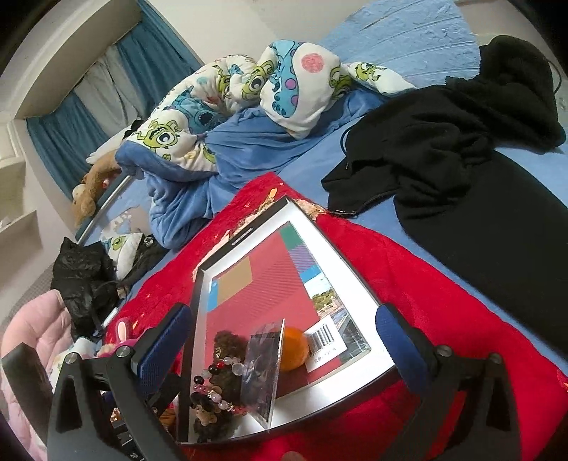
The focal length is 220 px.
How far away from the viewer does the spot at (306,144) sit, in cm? 73.2
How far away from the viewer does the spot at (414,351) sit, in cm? 6.5
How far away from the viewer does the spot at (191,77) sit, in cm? 77.0
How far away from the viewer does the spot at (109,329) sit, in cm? 63.6
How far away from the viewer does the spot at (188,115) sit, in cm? 75.5
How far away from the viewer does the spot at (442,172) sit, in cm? 16.9
